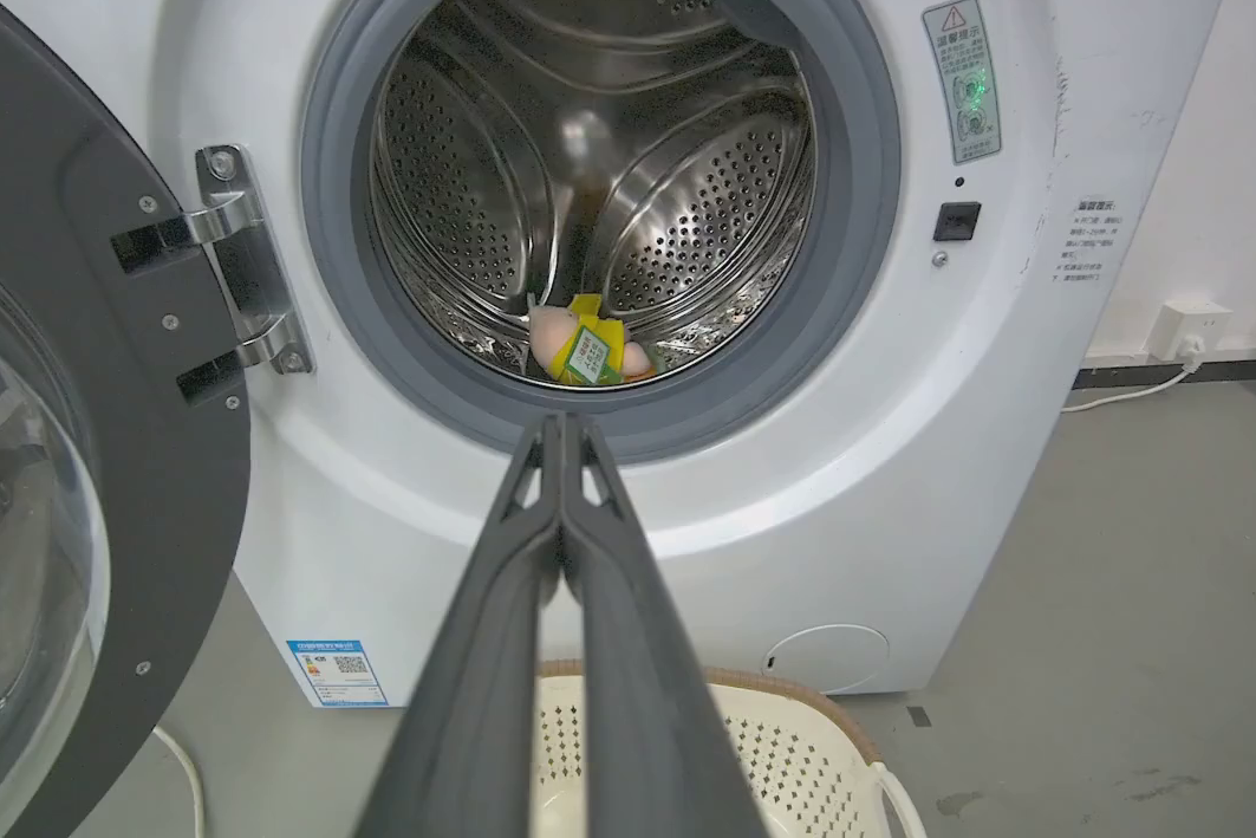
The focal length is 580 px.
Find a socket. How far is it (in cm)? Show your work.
Pixel: (1188, 316)
Edge pixels: (1173, 360), (1201, 302)
Apparent size = sqrt((1201 - 1173)^2 + (360 - 302)^2) = 64 px
True size: about 10.1 cm
Depth = focal length * true size / apparent size = 580 * 10.1 / 64 = 91.5 cm
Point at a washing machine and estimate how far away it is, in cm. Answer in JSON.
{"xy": [216, 209], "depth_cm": 30.6}
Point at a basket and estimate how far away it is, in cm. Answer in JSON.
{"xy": [809, 759], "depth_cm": 44.4}
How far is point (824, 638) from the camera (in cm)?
49.9
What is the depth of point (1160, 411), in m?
0.900
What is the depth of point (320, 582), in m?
0.469
